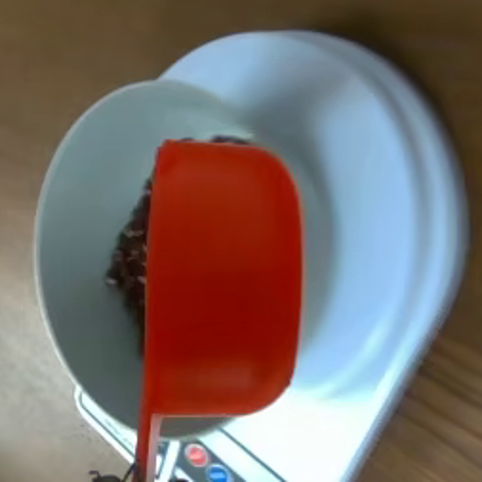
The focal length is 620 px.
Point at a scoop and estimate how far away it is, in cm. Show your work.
Pixel: (221, 319)
Edges: (145, 318), (297, 327)
Apparent size = √((297 − 145)² + (327 − 318)²) = 152 px
True size ≈ 2.5 cm
Depth = focal length × true size / apparent size = 620 × 2.5 / 152 = 10.2 cm
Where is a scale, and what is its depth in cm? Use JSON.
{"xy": [340, 115], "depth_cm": 20.5}
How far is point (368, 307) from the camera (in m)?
0.20
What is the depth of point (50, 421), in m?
0.40
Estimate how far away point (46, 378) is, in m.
0.40
